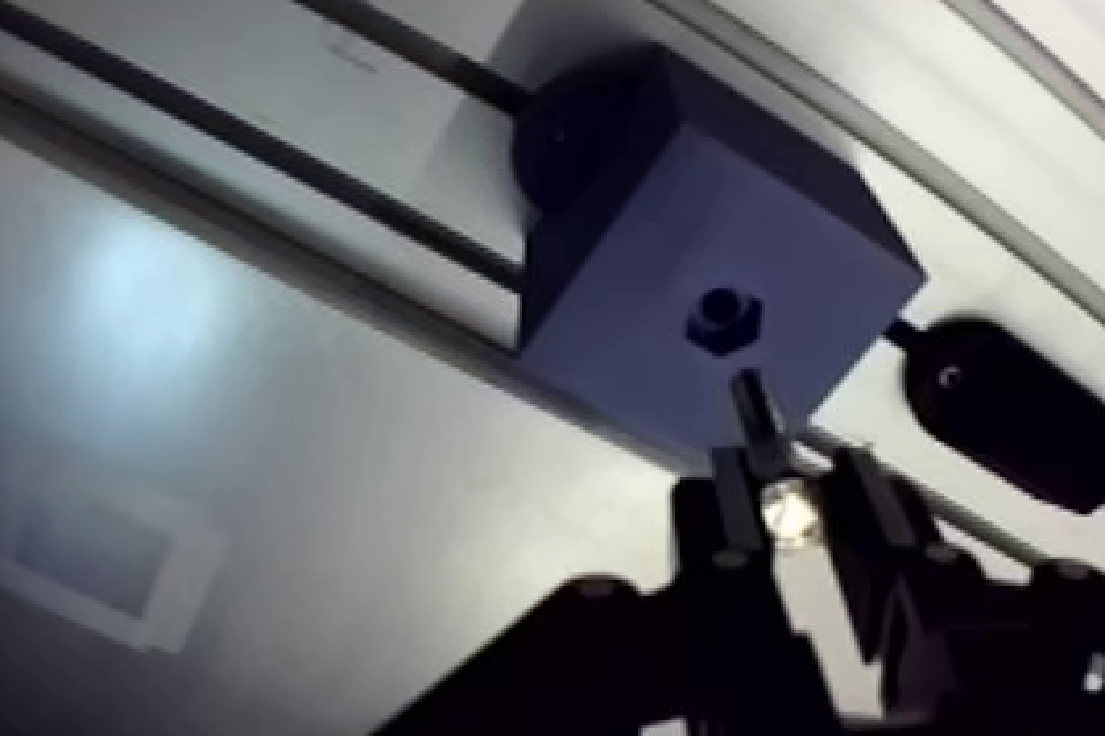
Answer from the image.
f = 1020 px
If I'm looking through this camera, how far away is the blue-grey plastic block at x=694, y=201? 228 mm.
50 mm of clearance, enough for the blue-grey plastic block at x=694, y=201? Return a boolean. False
